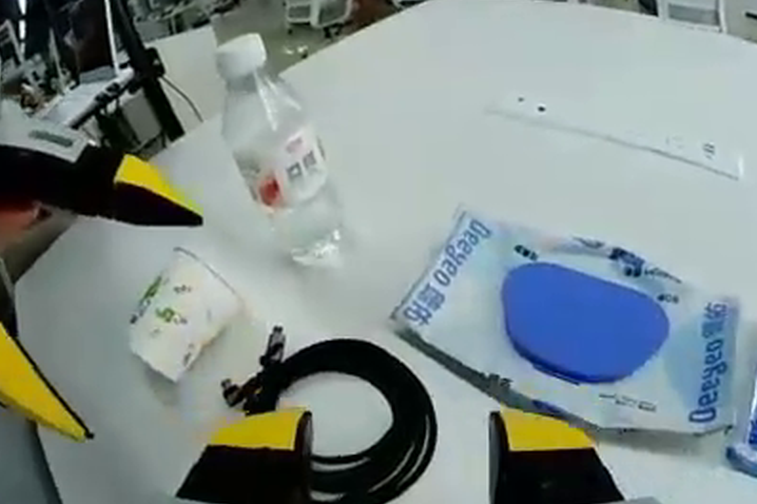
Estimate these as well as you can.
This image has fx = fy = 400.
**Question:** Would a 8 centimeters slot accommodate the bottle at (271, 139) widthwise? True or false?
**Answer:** true

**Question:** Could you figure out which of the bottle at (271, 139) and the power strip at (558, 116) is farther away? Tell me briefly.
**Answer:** The power strip, by depth.

